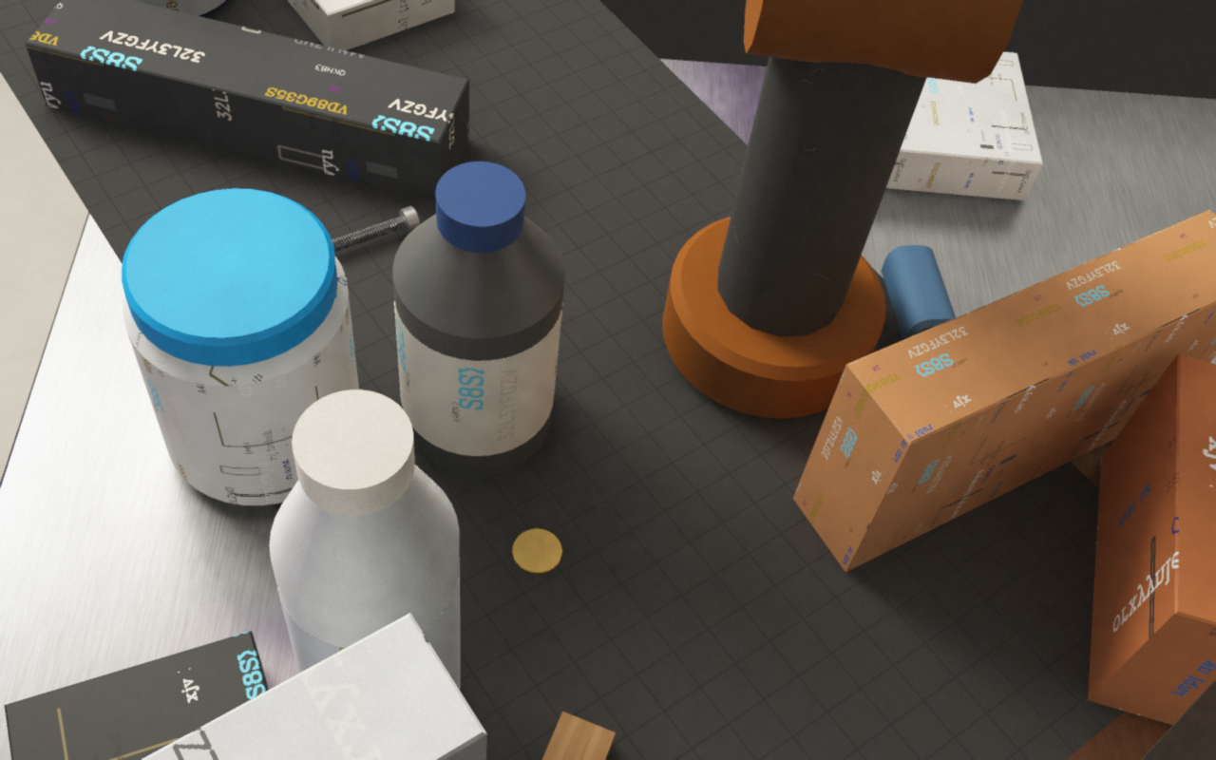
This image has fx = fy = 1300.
- the bottle at x=478, y=324 camera distance: 18 inches
- viewer distance to the coin at x=537, y=551: 20 inches
- depth of the box at x=253, y=92: 23 inches
